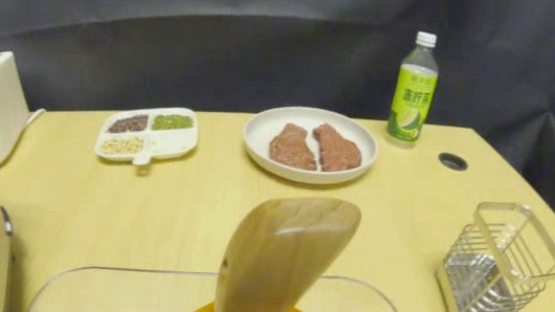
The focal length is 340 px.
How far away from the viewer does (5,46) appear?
52.4cm

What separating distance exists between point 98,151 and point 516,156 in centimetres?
114.3

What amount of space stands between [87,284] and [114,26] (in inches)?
22.18

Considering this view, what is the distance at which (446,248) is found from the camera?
348 mm

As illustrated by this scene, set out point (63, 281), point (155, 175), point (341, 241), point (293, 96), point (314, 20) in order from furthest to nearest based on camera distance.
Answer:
point (293, 96)
point (314, 20)
point (155, 175)
point (63, 281)
point (341, 241)

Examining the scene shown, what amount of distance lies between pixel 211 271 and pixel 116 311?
101mm

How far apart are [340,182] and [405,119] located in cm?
18.5

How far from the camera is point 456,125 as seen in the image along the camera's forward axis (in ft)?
2.653

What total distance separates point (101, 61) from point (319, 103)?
48.7 cm

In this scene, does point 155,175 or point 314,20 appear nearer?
point 155,175

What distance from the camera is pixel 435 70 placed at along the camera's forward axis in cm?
48.8

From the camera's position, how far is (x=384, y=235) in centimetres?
36.5

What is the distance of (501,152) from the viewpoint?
0.874m

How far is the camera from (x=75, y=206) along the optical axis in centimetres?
35.4

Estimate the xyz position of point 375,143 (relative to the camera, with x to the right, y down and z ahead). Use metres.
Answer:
(0.149, -0.021, 0.495)

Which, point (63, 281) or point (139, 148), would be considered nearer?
point (63, 281)

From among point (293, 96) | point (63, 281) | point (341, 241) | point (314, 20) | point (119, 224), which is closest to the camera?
point (341, 241)

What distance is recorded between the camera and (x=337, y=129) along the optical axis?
565 millimetres

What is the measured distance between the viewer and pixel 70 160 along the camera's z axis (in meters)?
0.437

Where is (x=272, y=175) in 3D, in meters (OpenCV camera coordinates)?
(-0.006, 0.030, 0.453)

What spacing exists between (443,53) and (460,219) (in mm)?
505

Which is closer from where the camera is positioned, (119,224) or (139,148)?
(119,224)

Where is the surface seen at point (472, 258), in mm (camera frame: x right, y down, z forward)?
(190, 105, 267)
